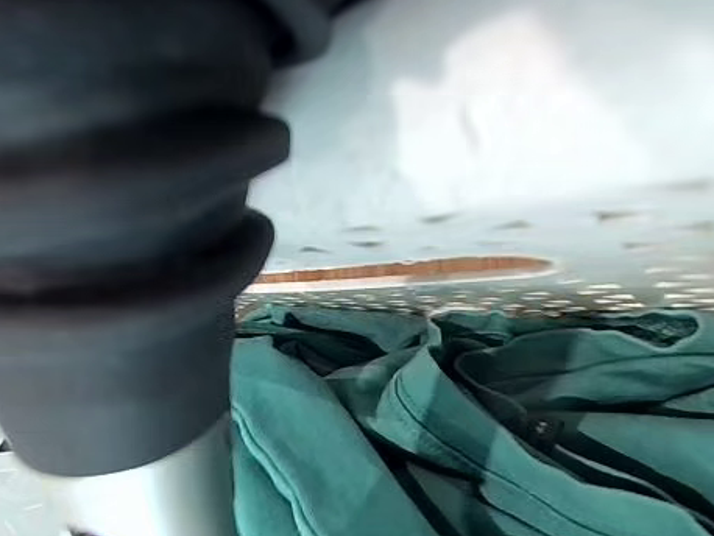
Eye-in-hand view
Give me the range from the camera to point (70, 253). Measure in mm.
about 72 millimeters
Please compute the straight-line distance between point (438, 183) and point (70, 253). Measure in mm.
about 61 millimeters
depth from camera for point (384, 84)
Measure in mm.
about 79 millimeters
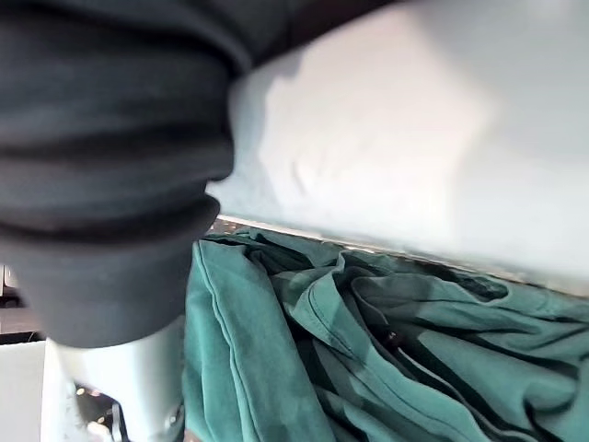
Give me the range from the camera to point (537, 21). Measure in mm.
about 74 millimeters
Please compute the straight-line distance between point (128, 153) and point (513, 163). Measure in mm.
about 130 millimeters
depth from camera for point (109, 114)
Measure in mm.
about 88 millimeters
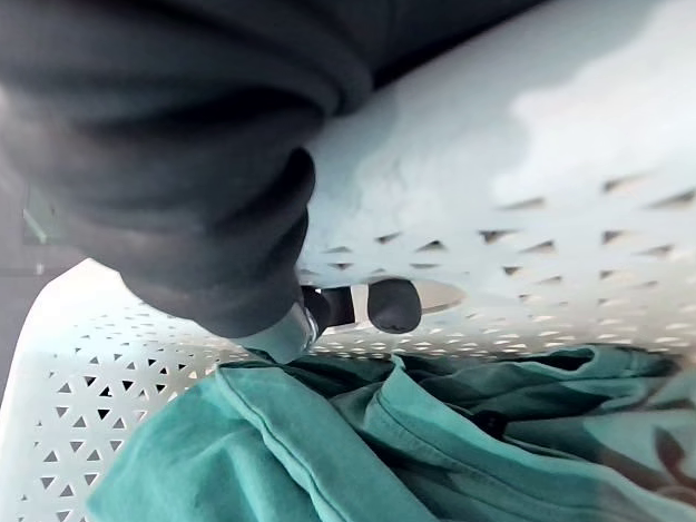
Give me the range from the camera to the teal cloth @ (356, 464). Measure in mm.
about 135 millimeters
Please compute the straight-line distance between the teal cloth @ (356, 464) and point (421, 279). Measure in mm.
about 85 millimeters
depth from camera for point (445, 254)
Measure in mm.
about 90 millimeters
